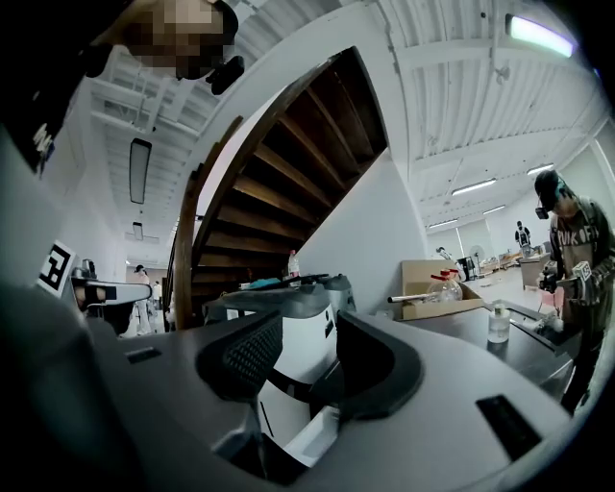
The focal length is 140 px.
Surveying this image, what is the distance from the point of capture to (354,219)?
1.65 m

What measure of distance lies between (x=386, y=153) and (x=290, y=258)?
173.5 centimetres

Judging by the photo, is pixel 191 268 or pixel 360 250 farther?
pixel 360 250

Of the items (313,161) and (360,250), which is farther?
(360,250)

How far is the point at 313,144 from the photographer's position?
112.1 centimetres

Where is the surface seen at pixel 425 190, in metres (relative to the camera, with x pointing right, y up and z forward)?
(2.685, 1.137, 2.674)

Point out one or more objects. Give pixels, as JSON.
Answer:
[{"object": "drawer", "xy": [316, 433]}]

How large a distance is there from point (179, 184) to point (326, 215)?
2147mm

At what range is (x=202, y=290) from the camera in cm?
139.8

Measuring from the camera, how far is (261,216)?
136.3 cm

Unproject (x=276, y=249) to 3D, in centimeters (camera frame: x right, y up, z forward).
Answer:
(-38.3, -10.8, 173.7)

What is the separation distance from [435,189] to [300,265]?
346.2cm

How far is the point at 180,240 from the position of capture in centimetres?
107.7

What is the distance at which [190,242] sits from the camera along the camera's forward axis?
114.1cm

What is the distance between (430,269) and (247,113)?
211.2cm

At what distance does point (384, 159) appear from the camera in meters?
1.53

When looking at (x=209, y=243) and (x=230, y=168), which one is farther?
(x=209, y=243)

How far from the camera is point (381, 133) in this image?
132.4 centimetres
